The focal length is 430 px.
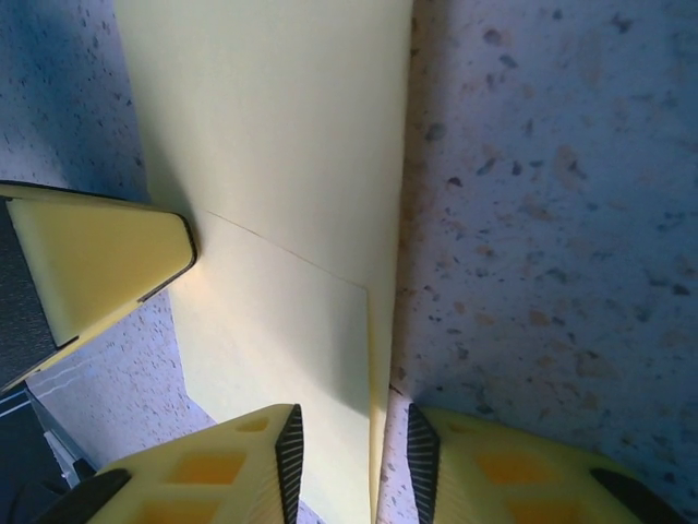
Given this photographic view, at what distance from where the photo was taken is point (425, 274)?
0.077 metres

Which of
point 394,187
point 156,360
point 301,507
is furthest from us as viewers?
point 156,360

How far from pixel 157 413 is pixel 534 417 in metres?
0.202

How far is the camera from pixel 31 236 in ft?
0.312

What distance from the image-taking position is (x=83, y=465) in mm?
464

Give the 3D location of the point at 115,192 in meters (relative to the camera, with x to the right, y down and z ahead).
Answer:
(-0.086, -0.027, 0.154)

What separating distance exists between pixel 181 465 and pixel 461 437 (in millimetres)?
46

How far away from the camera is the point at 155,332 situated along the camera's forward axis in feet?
0.586

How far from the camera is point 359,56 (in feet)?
0.224

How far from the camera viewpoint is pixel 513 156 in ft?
0.197

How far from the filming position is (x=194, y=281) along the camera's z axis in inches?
5.31

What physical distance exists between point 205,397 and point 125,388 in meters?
0.106

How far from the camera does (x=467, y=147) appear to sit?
6.4cm

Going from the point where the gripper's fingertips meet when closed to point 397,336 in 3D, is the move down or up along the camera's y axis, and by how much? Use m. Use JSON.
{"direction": "up", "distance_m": 0.020}

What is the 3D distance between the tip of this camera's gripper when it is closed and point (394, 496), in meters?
0.030

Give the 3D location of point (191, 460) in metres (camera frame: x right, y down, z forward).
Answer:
(-0.026, 0.031, 0.069)

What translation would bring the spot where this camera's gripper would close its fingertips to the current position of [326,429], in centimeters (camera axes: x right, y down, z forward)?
(-0.8, 0.9, 2.0)

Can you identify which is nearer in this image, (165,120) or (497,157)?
(497,157)

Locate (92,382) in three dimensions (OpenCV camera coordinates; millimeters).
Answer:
(-182, 82, 297)

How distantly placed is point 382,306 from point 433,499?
3.5 centimetres

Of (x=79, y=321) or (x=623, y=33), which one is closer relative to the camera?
(x=623, y=33)

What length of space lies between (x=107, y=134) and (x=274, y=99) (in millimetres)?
90

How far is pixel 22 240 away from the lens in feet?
0.311

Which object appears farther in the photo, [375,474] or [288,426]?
[375,474]

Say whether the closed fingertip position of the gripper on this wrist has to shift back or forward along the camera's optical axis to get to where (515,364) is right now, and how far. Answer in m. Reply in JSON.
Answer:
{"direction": "back", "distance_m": 0.021}

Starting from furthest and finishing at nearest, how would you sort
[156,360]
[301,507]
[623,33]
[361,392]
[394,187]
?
[156,360], [301,507], [361,392], [394,187], [623,33]
